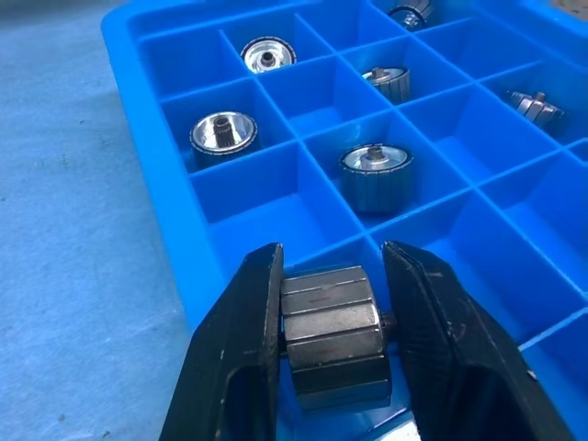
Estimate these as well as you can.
**What's the small ridged silvery metal roller at <377, 184>'s width? (in cm)**
3.1 centimeters

